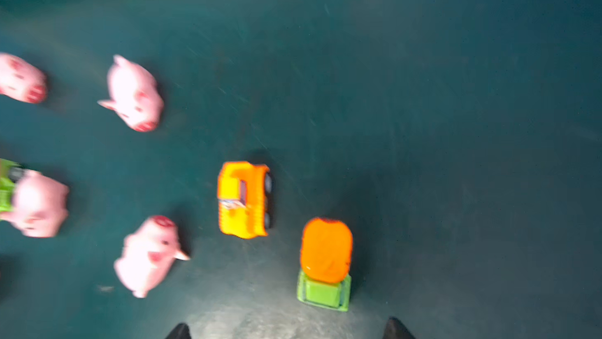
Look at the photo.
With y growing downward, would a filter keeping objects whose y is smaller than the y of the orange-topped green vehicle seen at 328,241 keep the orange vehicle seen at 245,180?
Yes.
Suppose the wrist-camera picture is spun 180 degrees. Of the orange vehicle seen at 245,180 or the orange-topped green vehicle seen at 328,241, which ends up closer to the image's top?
The orange-topped green vehicle.
